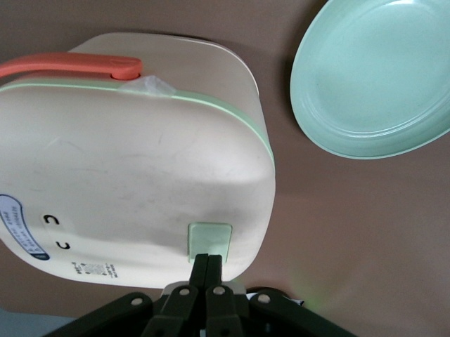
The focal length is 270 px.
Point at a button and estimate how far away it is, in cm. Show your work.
Position in the image: (209, 242)
Endpoints: (188, 243), (229, 243)
Apparent size = 229 - 188 = 41 px
True size ≈ 2.6 cm
Distance from the camera = focal length · true size / apparent size = 270 · 2.6 / 41 = 17.1 cm
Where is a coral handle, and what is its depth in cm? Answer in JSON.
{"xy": [71, 67], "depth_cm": 14.4}
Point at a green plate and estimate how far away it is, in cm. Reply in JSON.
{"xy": [376, 77], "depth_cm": 27.7}
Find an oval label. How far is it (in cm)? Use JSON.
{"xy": [17, 228], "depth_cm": 16.3}
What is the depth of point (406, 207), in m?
0.40
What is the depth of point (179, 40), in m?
0.23
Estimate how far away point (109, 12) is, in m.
0.25
